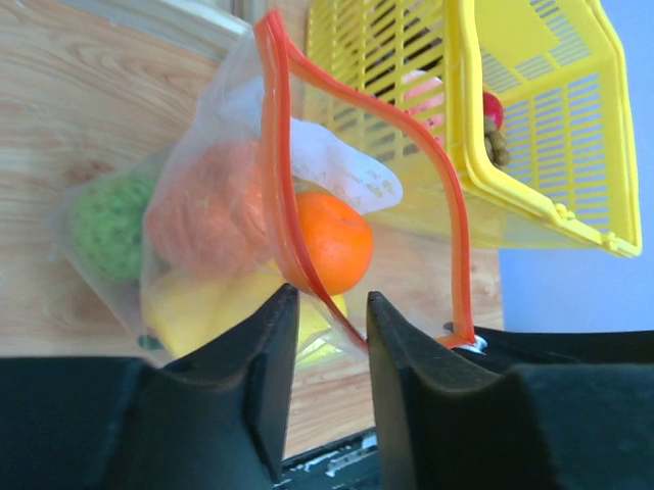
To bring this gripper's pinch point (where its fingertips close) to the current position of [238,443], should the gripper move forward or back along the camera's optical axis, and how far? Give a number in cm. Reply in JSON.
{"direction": "back", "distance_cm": 8.6}

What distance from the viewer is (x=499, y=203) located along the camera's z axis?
0.992ft

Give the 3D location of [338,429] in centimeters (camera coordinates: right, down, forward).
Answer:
(0.6, 21.1, 46.4)

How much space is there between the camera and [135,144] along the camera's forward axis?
343 millimetres

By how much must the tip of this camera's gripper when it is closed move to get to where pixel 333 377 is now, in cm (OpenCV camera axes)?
(0.1, 13.2, 31.7)

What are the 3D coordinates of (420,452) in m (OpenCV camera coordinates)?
(0.014, 0.032, 0.063)

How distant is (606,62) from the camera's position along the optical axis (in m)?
0.584

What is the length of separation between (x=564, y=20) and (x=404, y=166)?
15.99 inches

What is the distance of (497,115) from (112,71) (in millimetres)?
556

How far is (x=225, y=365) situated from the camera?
7.6 centimetres

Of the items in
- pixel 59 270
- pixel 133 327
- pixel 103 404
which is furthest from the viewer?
pixel 133 327

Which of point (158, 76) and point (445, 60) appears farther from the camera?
point (158, 76)

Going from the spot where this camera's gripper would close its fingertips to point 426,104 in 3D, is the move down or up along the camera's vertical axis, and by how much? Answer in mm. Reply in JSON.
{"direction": "up", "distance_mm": 130}

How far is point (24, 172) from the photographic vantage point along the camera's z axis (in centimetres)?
28.8

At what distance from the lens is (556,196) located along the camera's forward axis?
2.020 feet

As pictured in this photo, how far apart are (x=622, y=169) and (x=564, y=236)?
224mm

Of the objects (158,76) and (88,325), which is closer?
(88,325)

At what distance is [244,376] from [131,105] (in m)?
0.350

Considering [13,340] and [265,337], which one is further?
[13,340]

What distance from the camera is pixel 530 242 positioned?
0.542m

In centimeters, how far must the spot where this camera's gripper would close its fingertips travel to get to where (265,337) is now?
5.6

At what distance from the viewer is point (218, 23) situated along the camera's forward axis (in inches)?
13.76

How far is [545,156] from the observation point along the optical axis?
635mm

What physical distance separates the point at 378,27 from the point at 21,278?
0.354m

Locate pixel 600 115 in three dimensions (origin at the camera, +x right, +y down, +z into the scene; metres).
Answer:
(0.396, -0.197, 0.584)

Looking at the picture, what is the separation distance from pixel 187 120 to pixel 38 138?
0.401ft

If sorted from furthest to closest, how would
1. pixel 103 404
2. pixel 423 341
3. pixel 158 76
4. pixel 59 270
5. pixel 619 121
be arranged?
pixel 619 121, pixel 158 76, pixel 59 270, pixel 423 341, pixel 103 404
